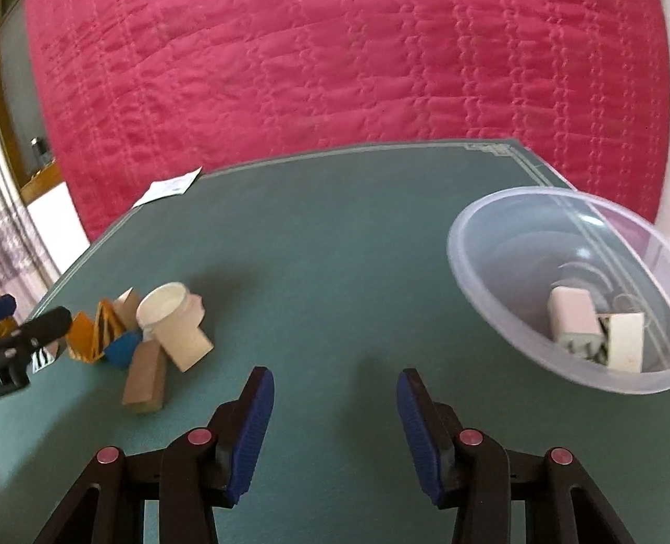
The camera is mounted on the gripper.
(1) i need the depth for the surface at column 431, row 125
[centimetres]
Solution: 55.2 cm from the camera.
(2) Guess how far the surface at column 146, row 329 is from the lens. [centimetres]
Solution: That's 22.3 cm.
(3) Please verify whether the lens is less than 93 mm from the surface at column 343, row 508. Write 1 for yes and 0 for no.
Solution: 0
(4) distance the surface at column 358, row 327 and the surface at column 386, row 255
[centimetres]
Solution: About 8.4 cm, straight-line.
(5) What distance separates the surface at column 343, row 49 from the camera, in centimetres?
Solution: It's 49.1 cm away.
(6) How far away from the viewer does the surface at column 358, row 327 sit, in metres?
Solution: Around 0.212 m.
